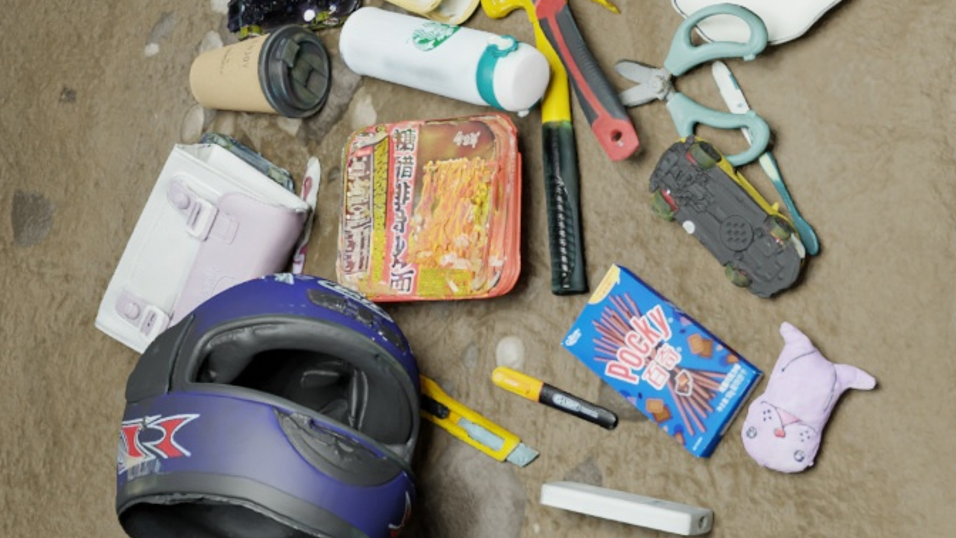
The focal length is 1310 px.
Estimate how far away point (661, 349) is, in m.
1.07
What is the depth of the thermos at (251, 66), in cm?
130.3
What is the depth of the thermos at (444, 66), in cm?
118.8
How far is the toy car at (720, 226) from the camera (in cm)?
107.0
